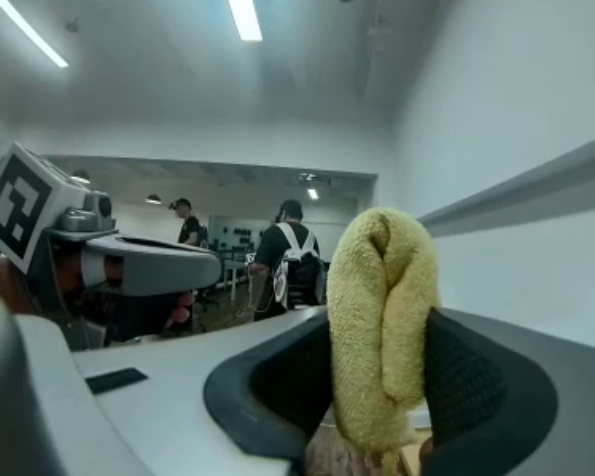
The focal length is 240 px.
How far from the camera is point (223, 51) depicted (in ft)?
7.12

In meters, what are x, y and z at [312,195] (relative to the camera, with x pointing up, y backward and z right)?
(0.833, -4.738, 0.276)

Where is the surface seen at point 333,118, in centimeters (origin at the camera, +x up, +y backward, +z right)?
(148.4, -276.8, 38.5)

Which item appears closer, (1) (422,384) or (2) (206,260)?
(1) (422,384)

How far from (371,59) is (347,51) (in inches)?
10.18

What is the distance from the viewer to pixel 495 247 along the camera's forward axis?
3.049 feet

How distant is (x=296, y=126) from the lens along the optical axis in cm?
283.1

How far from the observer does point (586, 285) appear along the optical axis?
40.7 cm

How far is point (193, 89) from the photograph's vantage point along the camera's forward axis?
2951 millimetres

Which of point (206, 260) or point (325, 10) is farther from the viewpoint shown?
point (325, 10)

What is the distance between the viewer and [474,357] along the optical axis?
0.194 feet

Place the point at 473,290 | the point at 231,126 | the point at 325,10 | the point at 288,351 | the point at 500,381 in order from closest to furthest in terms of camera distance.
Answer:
the point at 500,381, the point at 288,351, the point at 473,290, the point at 325,10, the point at 231,126

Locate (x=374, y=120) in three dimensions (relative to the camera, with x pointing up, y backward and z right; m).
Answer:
(1.498, -2.706, 0.923)

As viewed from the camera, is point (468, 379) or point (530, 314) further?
point (530, 314)

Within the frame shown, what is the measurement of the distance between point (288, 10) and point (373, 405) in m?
2.38

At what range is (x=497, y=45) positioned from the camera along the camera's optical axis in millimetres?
554

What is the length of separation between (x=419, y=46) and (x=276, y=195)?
3.68 meters

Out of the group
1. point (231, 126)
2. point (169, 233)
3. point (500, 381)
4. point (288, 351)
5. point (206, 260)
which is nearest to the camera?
point (500, 381)

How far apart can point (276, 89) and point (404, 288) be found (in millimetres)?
3329

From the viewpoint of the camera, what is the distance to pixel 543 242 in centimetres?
60.2

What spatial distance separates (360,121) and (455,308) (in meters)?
2.41

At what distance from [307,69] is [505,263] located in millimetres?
2647

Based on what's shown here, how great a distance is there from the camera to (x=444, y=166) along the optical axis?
47.42 inches
